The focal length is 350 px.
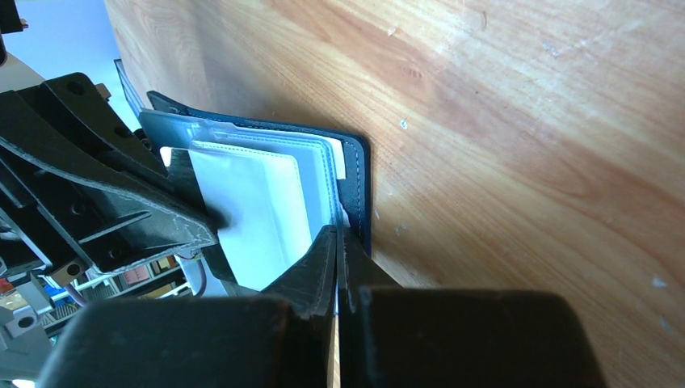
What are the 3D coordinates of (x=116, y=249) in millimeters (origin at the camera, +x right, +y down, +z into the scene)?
(-124, 32, 191)

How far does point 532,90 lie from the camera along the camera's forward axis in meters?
0.072

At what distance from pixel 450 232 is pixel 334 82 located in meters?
0.066

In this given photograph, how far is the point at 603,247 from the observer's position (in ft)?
0.235

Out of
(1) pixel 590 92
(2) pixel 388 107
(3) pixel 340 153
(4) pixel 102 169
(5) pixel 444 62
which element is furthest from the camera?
(4) pixel 102 169

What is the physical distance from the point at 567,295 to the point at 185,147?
162mm

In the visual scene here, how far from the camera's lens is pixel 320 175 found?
0.138 meters

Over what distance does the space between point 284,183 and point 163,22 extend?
22.3cm

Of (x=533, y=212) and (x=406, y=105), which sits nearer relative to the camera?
(x=533, y=212)

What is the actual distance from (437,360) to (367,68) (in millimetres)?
95

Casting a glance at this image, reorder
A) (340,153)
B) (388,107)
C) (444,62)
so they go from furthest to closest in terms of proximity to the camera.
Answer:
(340,153)
(388,107)
(444,62)

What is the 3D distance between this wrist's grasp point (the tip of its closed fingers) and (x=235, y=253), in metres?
0.062

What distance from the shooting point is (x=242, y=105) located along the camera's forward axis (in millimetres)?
204

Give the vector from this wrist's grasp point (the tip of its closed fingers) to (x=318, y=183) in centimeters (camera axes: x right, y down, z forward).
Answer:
(-0.2, -2.1, -0.9)

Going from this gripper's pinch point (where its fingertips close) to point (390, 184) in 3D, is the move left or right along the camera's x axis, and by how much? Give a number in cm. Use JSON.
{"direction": "right", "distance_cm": 2.4}

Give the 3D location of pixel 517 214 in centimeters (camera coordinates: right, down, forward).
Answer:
(4.4, 0.6, 8.5)

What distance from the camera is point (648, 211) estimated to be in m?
0.063

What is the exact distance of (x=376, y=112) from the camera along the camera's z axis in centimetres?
11.3

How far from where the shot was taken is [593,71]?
62 mm

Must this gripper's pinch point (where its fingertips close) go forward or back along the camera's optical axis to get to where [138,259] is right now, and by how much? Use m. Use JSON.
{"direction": "forward", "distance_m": 0.035}

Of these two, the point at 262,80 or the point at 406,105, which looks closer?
the point at 406,105

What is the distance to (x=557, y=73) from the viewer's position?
6.7 cm

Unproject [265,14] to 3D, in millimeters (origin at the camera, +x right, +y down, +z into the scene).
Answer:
(-32, -76, 148)

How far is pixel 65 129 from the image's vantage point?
178 mm

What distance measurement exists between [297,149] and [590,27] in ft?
0.323

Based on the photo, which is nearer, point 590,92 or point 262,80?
point 590,92
